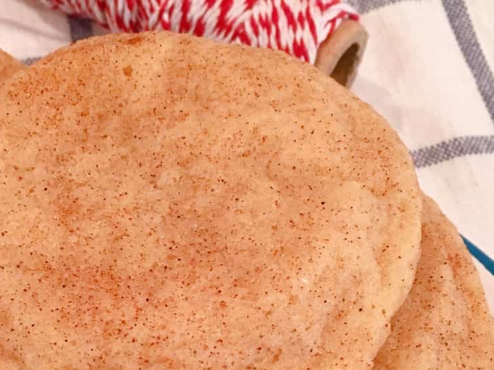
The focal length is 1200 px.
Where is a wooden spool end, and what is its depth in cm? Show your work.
Location: (343, 52)
Endpoints: (333, 77), (355, 22)
Size in pixels = √((355 − 333)² + (77 − 22)²) = 59 px
Real size ≈ 1.5 cm
Distance from the camera = focal length × real size ÷ size in pixels = 1200 × 1.5 ÷ 59 = 30.5 cm
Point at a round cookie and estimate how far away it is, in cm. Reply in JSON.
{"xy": [169, 247], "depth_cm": 20.4}
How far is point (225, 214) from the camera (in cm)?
20.6
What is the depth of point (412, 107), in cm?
32.8
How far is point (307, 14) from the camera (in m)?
0.29
